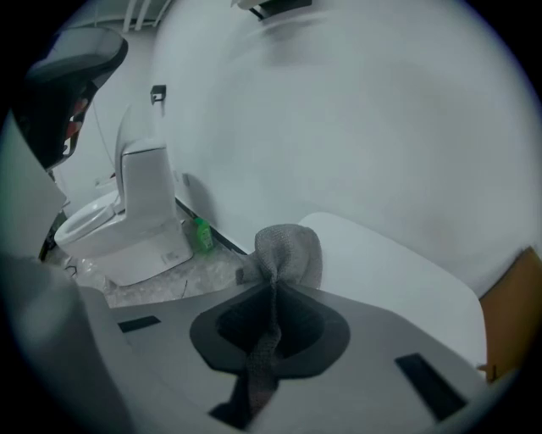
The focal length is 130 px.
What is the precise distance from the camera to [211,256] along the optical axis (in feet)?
2.402

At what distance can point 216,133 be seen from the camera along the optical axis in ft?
1.494

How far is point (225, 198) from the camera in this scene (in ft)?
1.964

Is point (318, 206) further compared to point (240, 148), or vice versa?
point (240, 148)

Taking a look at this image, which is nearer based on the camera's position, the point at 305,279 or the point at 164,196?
the point at 305,279

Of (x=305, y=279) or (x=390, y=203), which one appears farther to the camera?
(x=390, y=203)

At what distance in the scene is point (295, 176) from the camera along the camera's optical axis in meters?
0.342

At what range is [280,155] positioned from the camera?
13.42 inches

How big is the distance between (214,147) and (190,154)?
0.955 feet

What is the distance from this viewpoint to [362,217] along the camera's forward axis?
27.7cm

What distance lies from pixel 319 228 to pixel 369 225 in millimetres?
184

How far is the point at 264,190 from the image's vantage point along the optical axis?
0.433 m

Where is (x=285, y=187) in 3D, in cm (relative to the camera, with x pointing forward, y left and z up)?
(37.8, -3.6, 8.9)

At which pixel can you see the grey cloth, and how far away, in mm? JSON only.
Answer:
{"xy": [288, 252], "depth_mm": 118}

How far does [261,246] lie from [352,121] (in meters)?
0.295

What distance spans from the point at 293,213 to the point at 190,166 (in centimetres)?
73.2

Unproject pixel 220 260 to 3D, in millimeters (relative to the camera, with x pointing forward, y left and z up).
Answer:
(715, 318, -260)

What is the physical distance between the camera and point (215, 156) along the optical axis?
1.698ft
